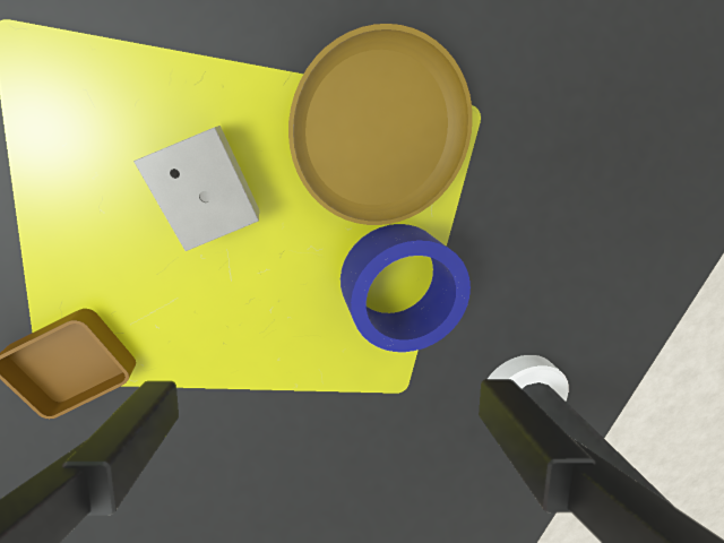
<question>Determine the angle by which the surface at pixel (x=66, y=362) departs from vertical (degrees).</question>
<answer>90°</answer>
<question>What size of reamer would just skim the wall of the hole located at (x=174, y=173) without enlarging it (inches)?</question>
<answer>0.3 inches</answer>
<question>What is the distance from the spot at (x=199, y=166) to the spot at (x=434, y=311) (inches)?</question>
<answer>8.9 inches</answer>
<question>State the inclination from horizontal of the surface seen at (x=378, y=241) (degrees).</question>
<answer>90°</answer>
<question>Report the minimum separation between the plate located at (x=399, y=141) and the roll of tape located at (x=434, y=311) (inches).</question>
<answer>0.3 inches</answer>
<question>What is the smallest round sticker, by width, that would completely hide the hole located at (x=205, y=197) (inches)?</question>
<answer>0.3 inches</answer>
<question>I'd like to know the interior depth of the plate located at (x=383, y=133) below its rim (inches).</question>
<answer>0.5 inches</answer>
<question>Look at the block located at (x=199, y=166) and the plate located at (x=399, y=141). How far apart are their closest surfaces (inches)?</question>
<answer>1.6 inches</answer>
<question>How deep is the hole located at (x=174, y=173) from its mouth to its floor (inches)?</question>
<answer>0.5 inches</answer>
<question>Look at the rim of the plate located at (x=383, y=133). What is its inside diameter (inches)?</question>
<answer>5.3 inches</answer>
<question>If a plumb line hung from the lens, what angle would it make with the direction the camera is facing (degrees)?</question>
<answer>26°</answer>
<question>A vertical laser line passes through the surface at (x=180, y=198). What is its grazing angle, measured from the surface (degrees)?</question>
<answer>90°</answer>
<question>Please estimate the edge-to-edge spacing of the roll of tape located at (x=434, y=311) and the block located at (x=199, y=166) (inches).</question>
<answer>3.4 inches</answer>
